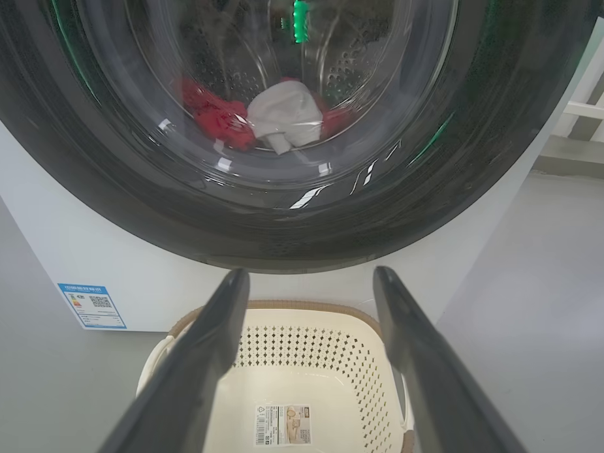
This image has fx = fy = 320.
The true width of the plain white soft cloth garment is 83 millimeters.
